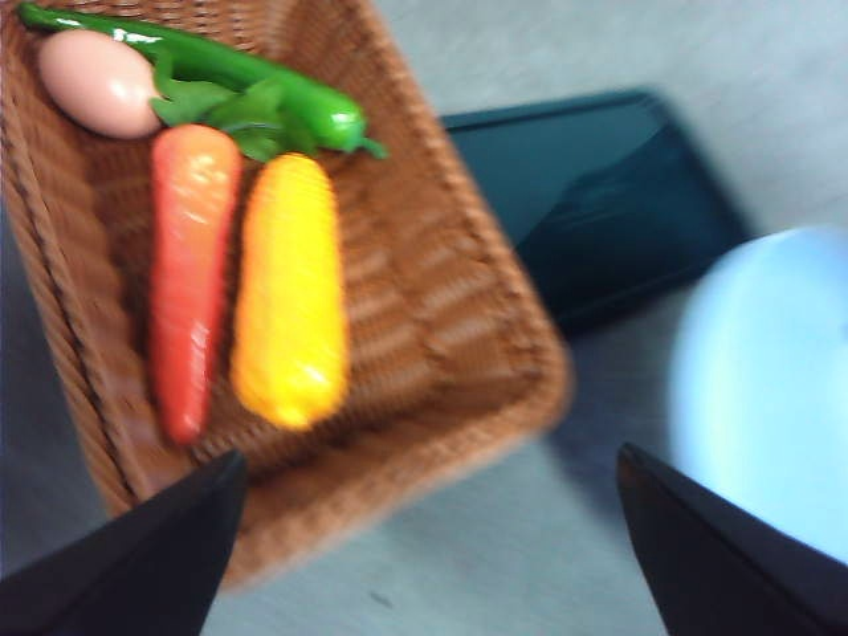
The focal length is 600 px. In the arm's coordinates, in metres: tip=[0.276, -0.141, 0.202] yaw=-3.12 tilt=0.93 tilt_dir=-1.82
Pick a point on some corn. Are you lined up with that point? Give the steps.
Corn: pixel (289, 306)
Spot straight below the gripper: (303, 577)
Gap right in the image ≈ -0.027 m
Gap up in the image ≈ 0.099 m
Image right, in the arm's axes = (cos(yaw), sin(yaw)) = (cos(-3.12), sin(-3.12)) = (-1.000, -0.022)
Image up, in the arm's axes = (-sin(yaw), cos(yaw)) = (0.022, -1.000)
Move = gap right × image right + gap up × image up = -0.027 × (-1.000, -0.022) + 0.099 × (0.022, -1.000) = (0.029, -0.098) m
New position = tip + move = (0.276, -0.141) + (0.029, -0.098) = (0.305, -0.239) m
Distance to move = √(0.029² + (-0.098)²) = 0.102 m
Lined up (within 0.02 m)? 0.102 ≥ 0.02, so no
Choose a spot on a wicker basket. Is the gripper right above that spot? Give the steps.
Wicker basket: pixel (437, 331)
Spot straight below the gripper: (303, 577)
Gap right in the image ≈ 0.054 m
Gap up in the image ≈ 0.120 m
Image right, in the arm's axes = (cos(yaw), sin(yaw)) = (cos(-3.12), sin(-3.12)) = (-1.000, -0.022)
Image up, in the arm's axes = (-sin(yaw), cos(yaw)) = (0.022, -1.000)
Move = gap right × image right + gap up × image up = 0.054 × (-1.000, -0.022) + 0.120 × (0.022, -1.000) = (-0.051, -0.121) m
New position = tip + move = (0.276, -0.141) + (-0.051, -0.121) = (0.225, -0.262) m
Distance to move = √((-0.051)² + (-0.121)²) = 0.131 m
Lined up (within 0.02 m)? 0.131 ≥ 0.02, so no
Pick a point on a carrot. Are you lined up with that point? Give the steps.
Carrot: pixel (188, 265)
Spot straight below the gripper: (303, 577)
Gap right in the image ≈ -0.070 m
Gap up in the image ≈ 0.118 m
Image right, in the arm's axes = (cos(yaw), sin(yaw)) = (cos(-3.12), sin(-3.12)) = (-1.000, -0.022)
Image up, in the arm's axes = (-sin(yaw), cos(yaw)) = (0.022, -1.000)
Move = gap right × image right + gap up × image up = -0.070 × (-1.000, -0.022) + 0.118 × (0.022, -1.000) = (0.073, -0.116) m
New position = tip + move = (0.276, -0.141) + (0.073, -0.116) = (0.349, -0.257) m
Distance to move = √(0.073² + (-0.116)²) = 0.137 m
Lined up (within 0.02 m)? 0.137 ≥ 0.02, so no
